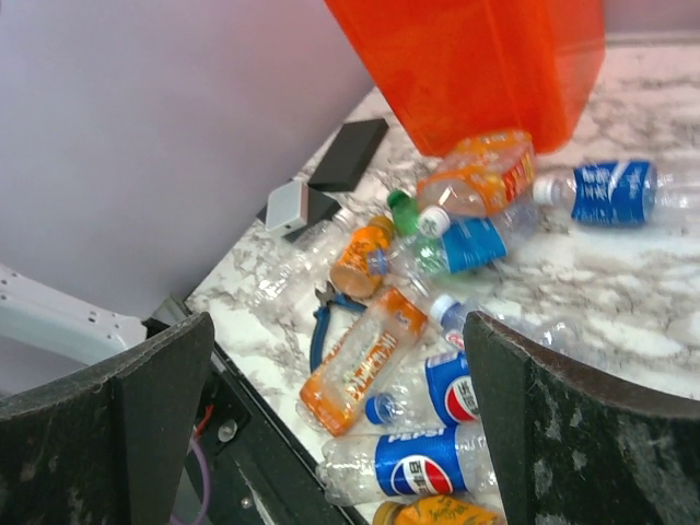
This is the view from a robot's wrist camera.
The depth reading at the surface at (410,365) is 439 millimeters.
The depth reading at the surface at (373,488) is 385 millimeters.
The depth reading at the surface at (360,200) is 714 millimeters.
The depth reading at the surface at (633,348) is 386 millimeters.
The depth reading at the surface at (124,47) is 661 millimeters.
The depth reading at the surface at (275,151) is 874 millimeters.
